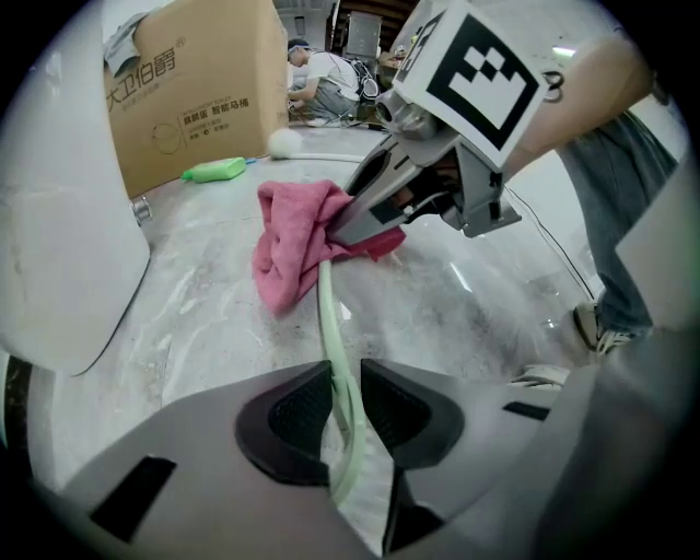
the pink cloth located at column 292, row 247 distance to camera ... 0.12 metres.
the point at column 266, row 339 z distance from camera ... 0.13 metres.
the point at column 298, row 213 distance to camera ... 0.11 metres.
